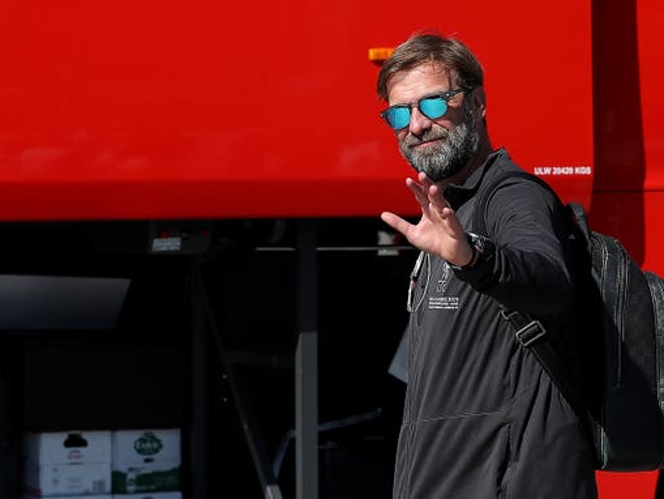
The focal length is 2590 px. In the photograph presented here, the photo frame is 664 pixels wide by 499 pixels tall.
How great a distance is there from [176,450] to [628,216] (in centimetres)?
175

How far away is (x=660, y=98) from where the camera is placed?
318 inches

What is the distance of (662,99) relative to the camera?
8082 mm

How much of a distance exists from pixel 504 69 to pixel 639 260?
2.61 feet

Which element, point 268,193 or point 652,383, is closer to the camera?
point 652,383

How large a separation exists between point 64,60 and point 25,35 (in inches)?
5.0

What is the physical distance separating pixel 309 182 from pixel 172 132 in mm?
433

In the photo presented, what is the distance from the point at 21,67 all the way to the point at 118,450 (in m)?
1.84

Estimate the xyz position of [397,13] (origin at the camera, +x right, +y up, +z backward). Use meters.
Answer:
(0.19, 0.68, -7.47)

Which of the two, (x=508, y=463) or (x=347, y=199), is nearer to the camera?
(x=508, y=463)

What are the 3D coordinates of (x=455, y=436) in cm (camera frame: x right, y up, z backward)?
(23, -34, -472)

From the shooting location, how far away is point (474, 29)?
7550 millimetres

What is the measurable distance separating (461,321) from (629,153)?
11.3 ft

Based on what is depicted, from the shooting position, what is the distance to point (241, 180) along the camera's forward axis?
7.26 meters

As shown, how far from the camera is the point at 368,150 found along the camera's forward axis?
7.43 metres

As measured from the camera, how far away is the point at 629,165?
803 cm

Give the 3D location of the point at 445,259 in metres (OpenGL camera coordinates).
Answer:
(0.18, -0.02, -4.08)

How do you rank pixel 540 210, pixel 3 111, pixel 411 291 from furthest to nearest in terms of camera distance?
pixel 3 111 → pixel 411 291 → pixel 540 210

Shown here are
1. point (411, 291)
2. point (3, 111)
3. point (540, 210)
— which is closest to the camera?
point (540, 210)

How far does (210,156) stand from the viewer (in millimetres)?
7219

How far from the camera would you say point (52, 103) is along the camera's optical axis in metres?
7.04

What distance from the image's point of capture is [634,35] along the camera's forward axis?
808 centimetres
